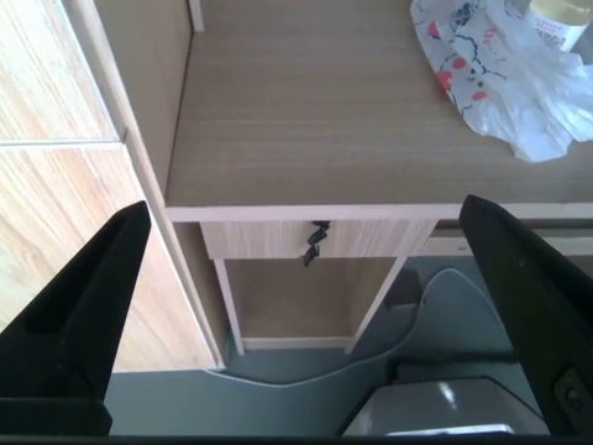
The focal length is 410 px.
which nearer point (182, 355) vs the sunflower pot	no sunflower pot in this image
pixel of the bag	(500, 80)
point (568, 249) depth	598 millimeters
